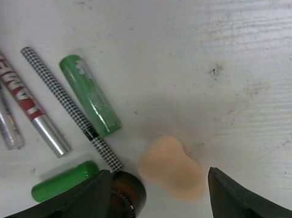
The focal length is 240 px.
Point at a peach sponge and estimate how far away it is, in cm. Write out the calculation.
Position in the image: (171, 169)
Opposite edges: (165, 188), (185, 152)
Size in pixels = sqrt((185 - 165)^2 + (188 - 152)^2) = 41 px
Physical size: about 3.3 cm
Distance from the camera = focal length * physical size / size in pixels = 240 * 3.3 / 41 = 19.3 cm
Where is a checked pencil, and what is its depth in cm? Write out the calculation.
Position in the image: (69, 102)
Opposite edges: (24, 47), (120, 170)
Size in pixels = sqrt((120 - 24)^2 + (170 - 47)^2) = 156 px
Physical size: about 13.0 cm
Distance from the camera = focal length * physical size / size in pixels = 240 * 13.0 / 156 = 20.0 cm
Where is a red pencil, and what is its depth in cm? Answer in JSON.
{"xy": [16, 87], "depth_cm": 20.4}
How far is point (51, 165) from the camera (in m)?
0.229
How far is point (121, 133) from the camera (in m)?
0.203
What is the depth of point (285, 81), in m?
0.166
